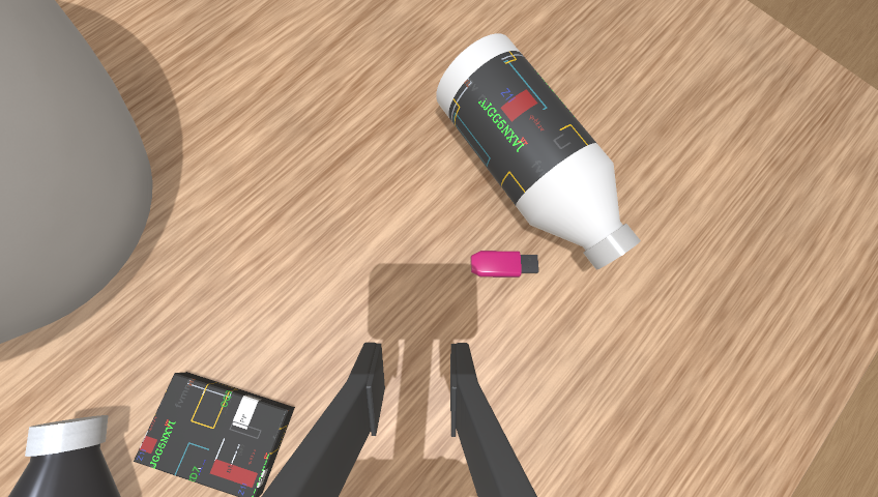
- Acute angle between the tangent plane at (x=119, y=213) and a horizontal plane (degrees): 72°
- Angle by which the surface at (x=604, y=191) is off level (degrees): 32°
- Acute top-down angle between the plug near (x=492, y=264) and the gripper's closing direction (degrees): 1°
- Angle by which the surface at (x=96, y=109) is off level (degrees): 80°
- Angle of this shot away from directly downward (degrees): 15°
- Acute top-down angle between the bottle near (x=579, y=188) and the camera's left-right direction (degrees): 56°
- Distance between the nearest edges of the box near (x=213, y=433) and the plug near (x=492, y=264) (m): 0.135 m
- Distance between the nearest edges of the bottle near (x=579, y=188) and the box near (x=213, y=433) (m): 0.179 m
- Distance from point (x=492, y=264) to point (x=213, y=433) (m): 0.187 m
